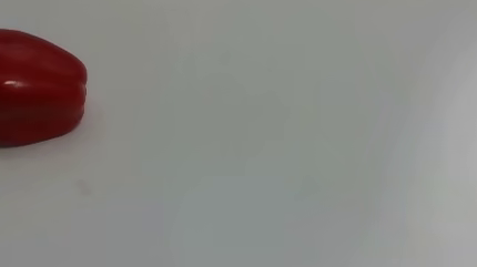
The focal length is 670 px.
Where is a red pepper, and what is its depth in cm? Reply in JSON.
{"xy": [21, 96], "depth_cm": 45.4}
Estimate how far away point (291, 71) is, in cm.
55.4
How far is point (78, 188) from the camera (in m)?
0.473
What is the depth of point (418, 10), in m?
0.604
